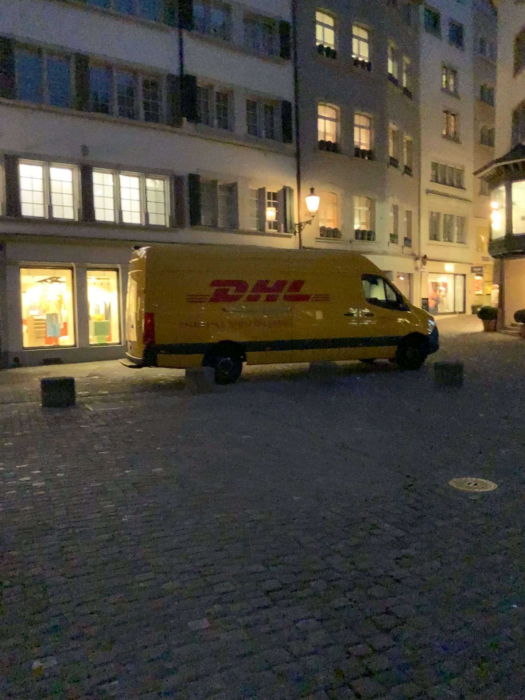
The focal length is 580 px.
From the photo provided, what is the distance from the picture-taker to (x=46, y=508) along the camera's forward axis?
3.93m

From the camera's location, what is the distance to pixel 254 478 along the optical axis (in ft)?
14.8

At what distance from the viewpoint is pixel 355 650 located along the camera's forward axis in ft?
7.33

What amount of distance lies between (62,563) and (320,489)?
1.85 meters

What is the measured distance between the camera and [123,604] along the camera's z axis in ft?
8.60

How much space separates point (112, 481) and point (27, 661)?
7.52 ft

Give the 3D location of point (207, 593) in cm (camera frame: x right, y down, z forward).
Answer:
(-25, 117, 269)

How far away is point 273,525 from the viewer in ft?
11.5

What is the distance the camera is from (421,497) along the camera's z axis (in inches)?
154

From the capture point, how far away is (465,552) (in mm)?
3041

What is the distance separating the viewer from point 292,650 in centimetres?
225

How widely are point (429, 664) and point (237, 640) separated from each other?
74 centimetres

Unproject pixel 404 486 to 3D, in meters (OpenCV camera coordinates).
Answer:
(1.03, 1.04, 4.15)

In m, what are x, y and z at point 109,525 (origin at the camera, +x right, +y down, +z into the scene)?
(-0.94, 1.13, 3.59)

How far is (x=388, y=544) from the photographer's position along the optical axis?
3.18 metres
